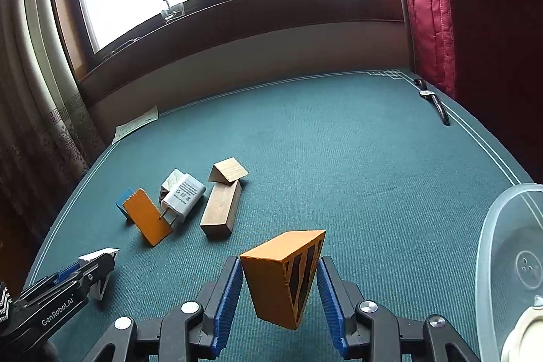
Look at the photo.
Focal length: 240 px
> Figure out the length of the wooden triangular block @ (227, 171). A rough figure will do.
39mm
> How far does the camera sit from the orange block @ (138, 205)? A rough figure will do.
217mm
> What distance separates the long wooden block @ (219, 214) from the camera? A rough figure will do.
209mm
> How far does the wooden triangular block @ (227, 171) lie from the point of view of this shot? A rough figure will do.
241mm
